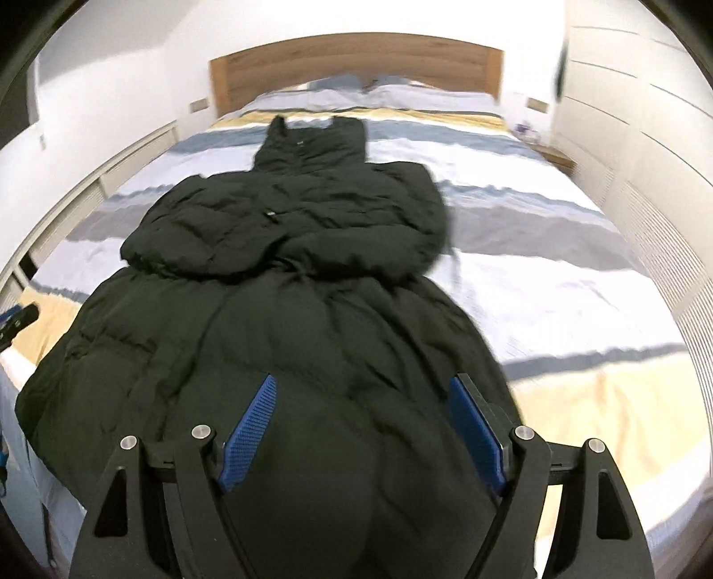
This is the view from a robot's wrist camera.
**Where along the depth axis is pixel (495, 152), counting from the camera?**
28.8 inches.

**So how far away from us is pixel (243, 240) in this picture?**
11.2 inches.

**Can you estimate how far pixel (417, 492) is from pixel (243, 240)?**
11.6 inches.

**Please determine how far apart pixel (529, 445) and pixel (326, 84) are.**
69.2 inches.

